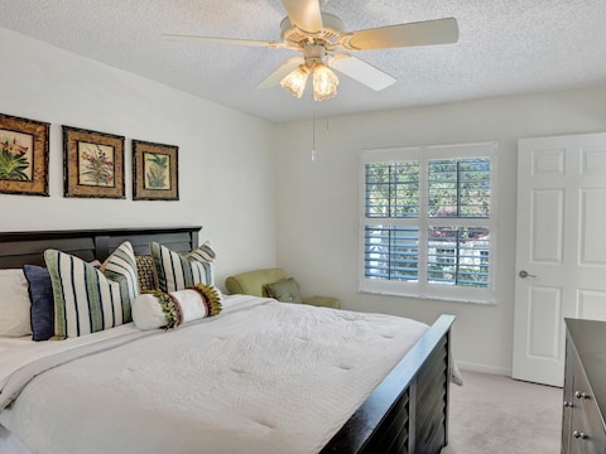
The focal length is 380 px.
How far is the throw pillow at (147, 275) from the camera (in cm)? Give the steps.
Edge pixels: (144, 254), (150, 291)
Real span ≈ 24.6 cm
Span in pixels = √((150 − 144)² + (291 − 254)²) = 37 px
Distance from the camera = focal length × real span ÷ span in pixels = 380 × 24.6 ÷ 37 = 252.6 cm
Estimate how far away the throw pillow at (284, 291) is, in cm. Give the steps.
Edge pixels: (264, 290), (300, 290)
Real span ≈ 37.1 cm
Span in pixels = 300 − 264 = 36 px
Distance from the camera = focal length × real span ÷ span in pixels = 380 × 37.1 ÷ 36 = 391.6 cm
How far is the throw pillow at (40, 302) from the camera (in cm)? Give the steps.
Edge pixels: (35, 265), (45, 340)
Real span ≈ 39.2 cm
Span in pixels = √((45 − 35)² + (340 − 265)²) = 76 px
Distance from the camera = focal length × real span ÷ span in pixels = 380 × 39.2 ÷ 76 = 196.0 cm
